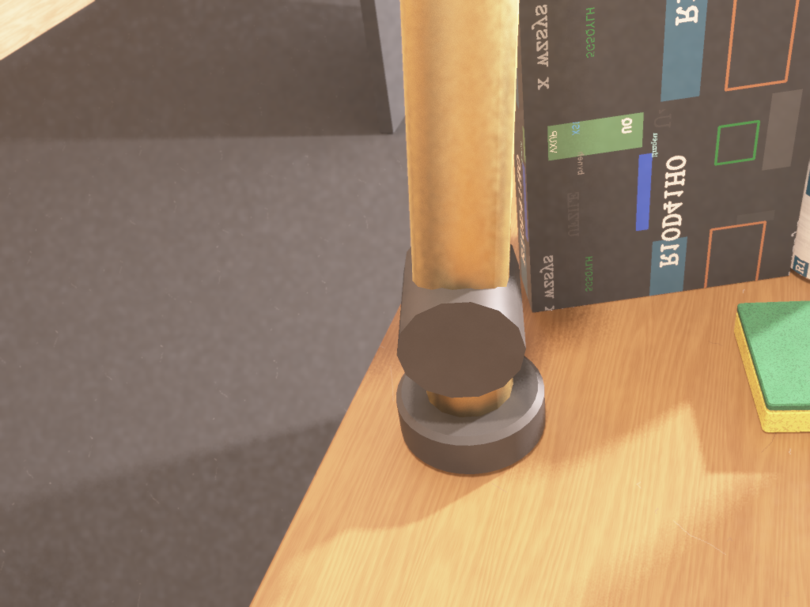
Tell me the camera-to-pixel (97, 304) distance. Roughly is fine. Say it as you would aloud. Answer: One thousand nine hundred twenty-four millimetres.
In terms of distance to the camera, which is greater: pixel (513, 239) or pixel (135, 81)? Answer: Pixel (135, 81).
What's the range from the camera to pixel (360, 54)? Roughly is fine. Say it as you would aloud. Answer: Two thousand seven hundred ninety millimetres.
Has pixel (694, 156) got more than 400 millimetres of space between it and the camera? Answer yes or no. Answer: Yes.
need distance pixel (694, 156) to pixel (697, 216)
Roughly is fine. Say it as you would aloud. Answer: Fifty-two millimetres.
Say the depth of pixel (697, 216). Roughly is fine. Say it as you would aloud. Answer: Six hundred seventy-three millimetres.
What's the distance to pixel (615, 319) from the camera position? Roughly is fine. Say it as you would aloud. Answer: Six hundred ninety-nine millimetres.
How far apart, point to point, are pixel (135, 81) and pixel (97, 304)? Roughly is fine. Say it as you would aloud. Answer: One thousand one hundred fifty-seven millimetres.
